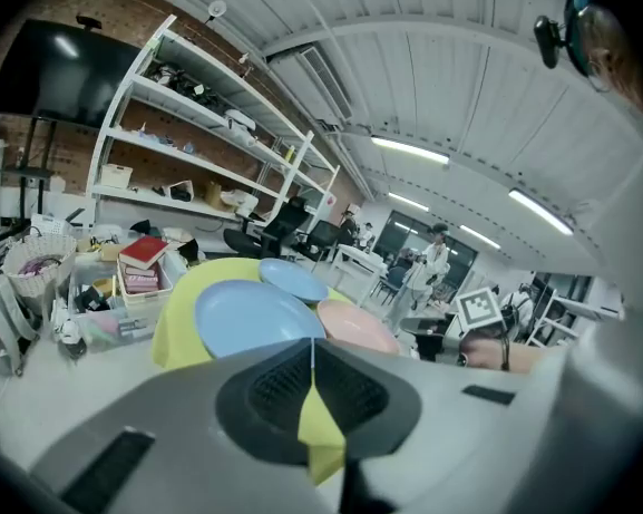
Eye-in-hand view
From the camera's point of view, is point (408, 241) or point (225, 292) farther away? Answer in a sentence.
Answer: Point (408, 241) is the farther one.
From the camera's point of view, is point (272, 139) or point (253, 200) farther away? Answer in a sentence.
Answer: Point (272, 139) is the farther one.
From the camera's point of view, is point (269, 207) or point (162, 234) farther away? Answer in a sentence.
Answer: Point (269, 207) is the farther one.
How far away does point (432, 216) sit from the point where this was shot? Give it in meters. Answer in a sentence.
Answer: That's 4.96 m.
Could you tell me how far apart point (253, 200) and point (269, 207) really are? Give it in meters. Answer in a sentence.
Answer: My estimate is 0.92 m.
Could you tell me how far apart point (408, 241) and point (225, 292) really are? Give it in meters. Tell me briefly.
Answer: Best guess: 5.87 m.
